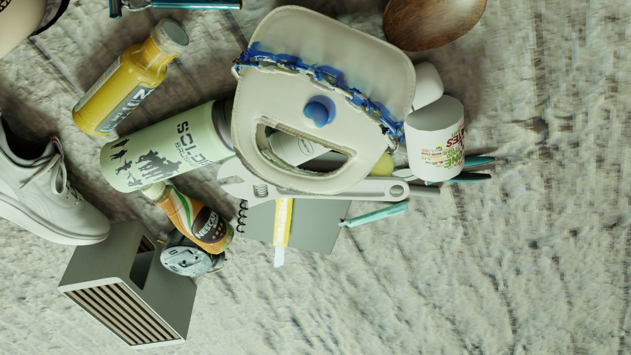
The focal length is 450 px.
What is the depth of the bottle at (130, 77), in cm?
55.0
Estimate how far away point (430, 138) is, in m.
0.570
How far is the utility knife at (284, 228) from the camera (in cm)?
73.5
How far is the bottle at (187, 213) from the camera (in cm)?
71.8
